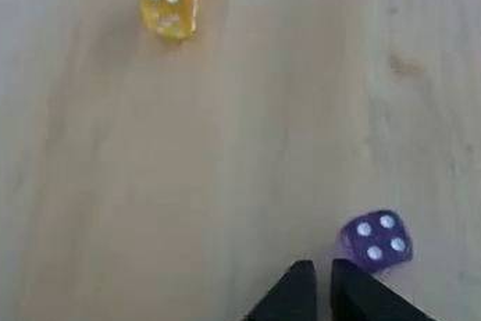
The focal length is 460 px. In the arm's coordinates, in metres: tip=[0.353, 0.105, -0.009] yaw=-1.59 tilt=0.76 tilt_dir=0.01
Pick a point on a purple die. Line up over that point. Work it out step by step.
Purple die: at (376, 241)
Where the gripper would land: (330, 288)
Gap right in the image ~ 0.011 m
Gap up in the image ~ 0.009 m
Image right, in the arm's axes = (cos(yaw), sin(yaw)) = (cos(-1.59), sin(-1.59)) = (-0.019, -1.000)
Image up, in the arm's axes = (-sin(yaw), cos(yaw)) = (1.000, -0.019)
Move = gap right * image right + gap up * image up = 0.011 * (-0.019, -1.000) + 0.009 * (1.000, -0.019) = (0.009, -0.011) m
New position = tip + move = (0.353, 0.105) + (0.009, -0.011) = (0.362, 0.094) m
Distance to move = sqrt(0.009**2 + (-0.011)**2) = 0.014 m
Lined up already (within 0.02 m)? 0.014 < 0.02, so yes
